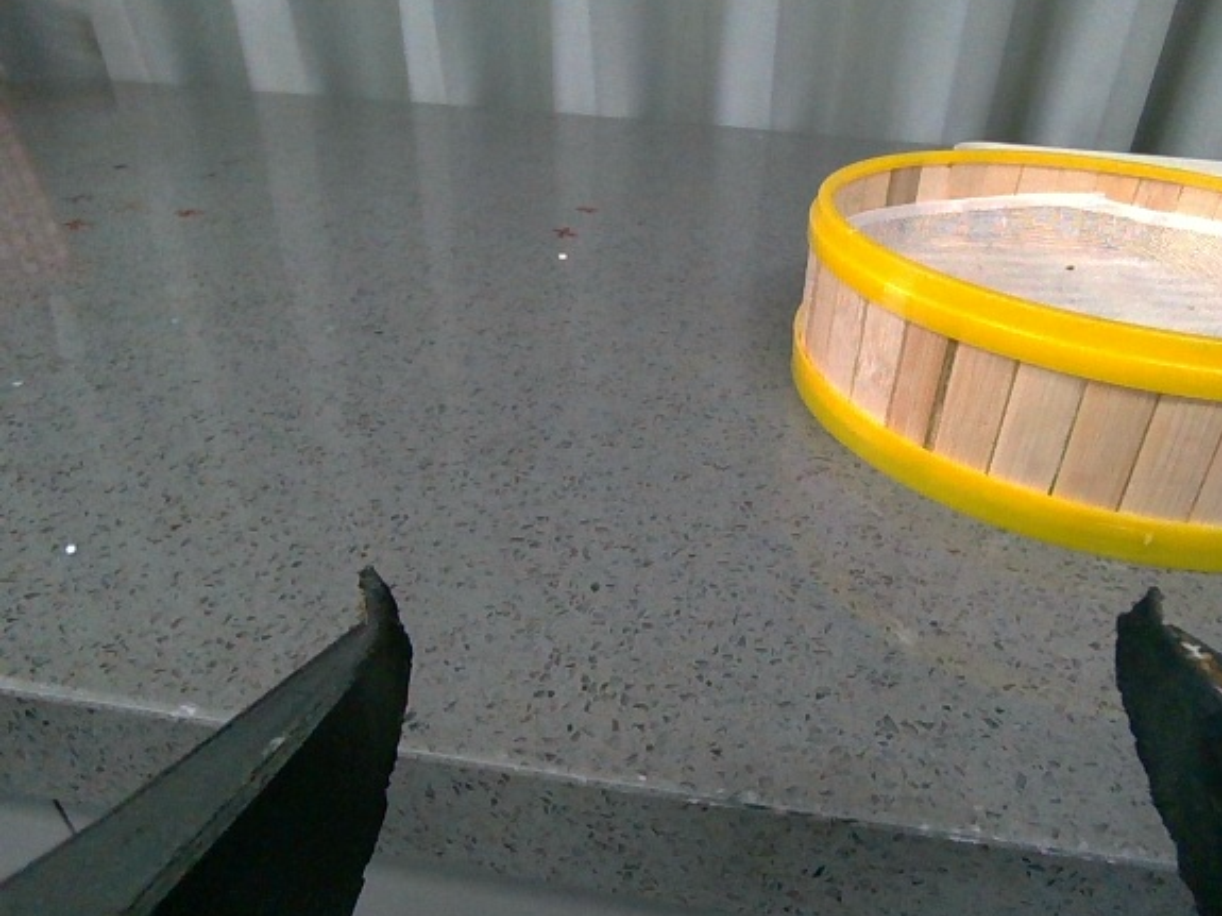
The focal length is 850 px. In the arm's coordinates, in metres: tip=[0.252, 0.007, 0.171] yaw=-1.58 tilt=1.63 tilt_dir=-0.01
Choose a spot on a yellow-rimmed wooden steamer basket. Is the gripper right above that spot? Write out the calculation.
Yellow-rimmed wooden steamer basket: at (1097, 353)
Going straight down, the gripper lands: below the picture
Error right in the picture ≈ 0.097 m
Error up in the picture ≈ 0.122 m
Picture right, in the arm's axes = (cos(yaw), sin(yaw)) = (cos(-1.58), sin(-1.58)) = (-0.009, -1.000)
Picture up, in the arm's axes = (-sin(yaw), cos(yaw)) = (1.000, -0.009)
Move = error right · picture right + error up · picture up = 0.097 · (-0.009, -1.000) + 0.122 · (1.000, -0.009) = (0.121, -0.098) m
Goal = tip + move = (0.252, 0.007) + (0.121, -0.098) = (0.373, -0.091) m
Length of the move = √(0.121² + (-0.098)²) = 0.156 m
Lined up (within 0.02 m)? 0.156 ≥ 0.02, so no
